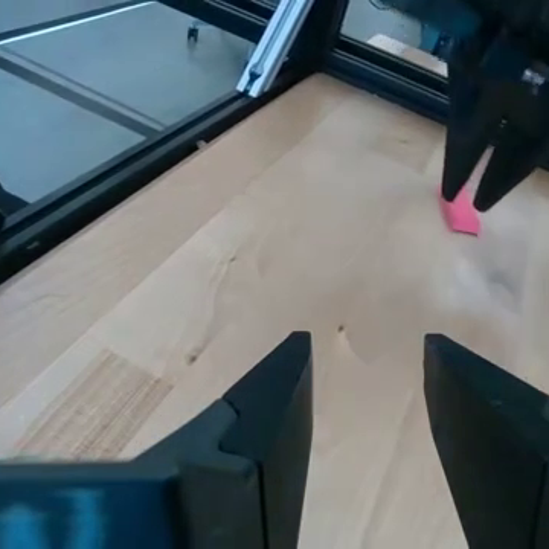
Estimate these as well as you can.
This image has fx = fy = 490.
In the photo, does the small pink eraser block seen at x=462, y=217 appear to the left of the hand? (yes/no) no
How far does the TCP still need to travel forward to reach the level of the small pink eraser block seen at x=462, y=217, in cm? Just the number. 25.8
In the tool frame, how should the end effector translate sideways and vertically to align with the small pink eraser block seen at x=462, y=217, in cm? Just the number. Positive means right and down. 8.7, 3.4
